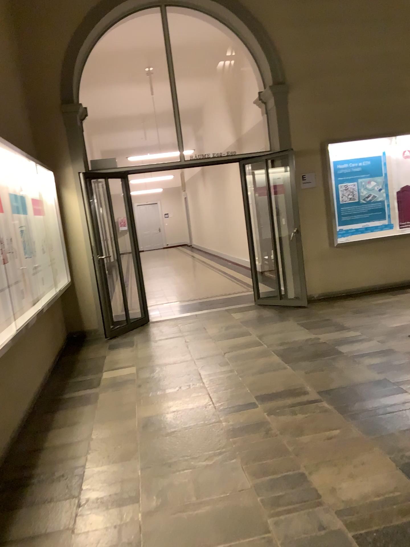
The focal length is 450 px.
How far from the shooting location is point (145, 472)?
103 inches

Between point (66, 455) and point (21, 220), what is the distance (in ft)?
6.67

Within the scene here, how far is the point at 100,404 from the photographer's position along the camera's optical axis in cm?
367

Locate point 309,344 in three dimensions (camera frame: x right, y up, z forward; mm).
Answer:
(1054, -763, 4523)

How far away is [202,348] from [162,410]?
1.43 metres

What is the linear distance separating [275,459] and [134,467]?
825 millimetres

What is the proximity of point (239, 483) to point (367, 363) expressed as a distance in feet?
6.17

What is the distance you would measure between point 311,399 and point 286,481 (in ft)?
3.23

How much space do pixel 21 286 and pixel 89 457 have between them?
1.58 meters

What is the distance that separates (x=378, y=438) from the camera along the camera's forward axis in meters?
2.66

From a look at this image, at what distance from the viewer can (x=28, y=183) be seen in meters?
4.24

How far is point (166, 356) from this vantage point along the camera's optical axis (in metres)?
4.66

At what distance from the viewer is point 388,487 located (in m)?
2.22

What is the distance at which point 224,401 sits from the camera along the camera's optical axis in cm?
343

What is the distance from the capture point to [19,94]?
15.3 ft

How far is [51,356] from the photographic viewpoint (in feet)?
15.4

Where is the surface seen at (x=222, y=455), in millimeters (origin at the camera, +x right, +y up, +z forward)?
(107, -1111, 2686)

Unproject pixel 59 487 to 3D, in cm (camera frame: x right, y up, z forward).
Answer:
(-82, -124, 257)
